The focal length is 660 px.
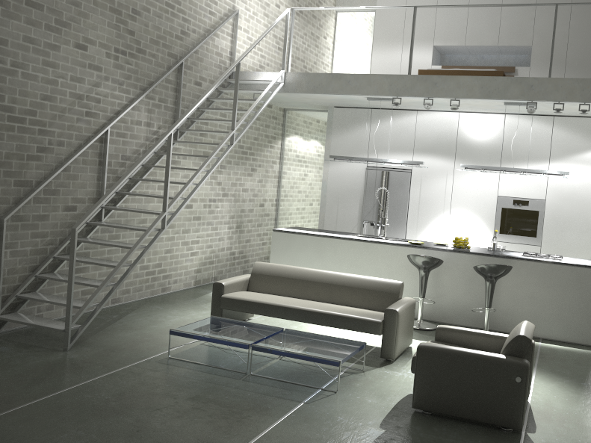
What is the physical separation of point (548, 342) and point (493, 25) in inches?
259

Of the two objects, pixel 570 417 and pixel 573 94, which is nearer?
pixel 570 417

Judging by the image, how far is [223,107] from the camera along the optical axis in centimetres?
1012

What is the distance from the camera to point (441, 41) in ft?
41.1

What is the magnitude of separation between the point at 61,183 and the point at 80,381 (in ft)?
8.45

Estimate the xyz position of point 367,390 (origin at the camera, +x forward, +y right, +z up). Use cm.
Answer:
(564, 62, -143)

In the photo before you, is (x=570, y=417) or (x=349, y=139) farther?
(x=349, y=139)

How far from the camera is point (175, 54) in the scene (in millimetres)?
8790

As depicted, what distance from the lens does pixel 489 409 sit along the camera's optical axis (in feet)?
16.2

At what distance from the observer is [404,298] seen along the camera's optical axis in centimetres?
716

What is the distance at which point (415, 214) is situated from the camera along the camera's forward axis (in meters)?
10.7

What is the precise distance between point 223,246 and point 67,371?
518 centimetres

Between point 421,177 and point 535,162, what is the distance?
1740mm

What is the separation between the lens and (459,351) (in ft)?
16.5

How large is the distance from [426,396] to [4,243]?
4139 millimetres

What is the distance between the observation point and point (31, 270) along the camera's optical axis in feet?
22.4

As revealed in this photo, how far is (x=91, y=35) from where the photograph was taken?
7.26m

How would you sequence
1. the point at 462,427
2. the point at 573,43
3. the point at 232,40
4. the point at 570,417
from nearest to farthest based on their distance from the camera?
the point at 462,427, the point at 570,417, the point at 232,40, the point at 573,43

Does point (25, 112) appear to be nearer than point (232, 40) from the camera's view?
Yes

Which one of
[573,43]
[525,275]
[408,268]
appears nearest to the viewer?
[525,275]

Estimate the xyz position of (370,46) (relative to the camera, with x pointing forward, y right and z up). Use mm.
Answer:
(13950, 1601, 3707)

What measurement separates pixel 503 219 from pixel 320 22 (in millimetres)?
5860

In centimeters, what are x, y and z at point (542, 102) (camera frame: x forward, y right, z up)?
(867, 326, 157)
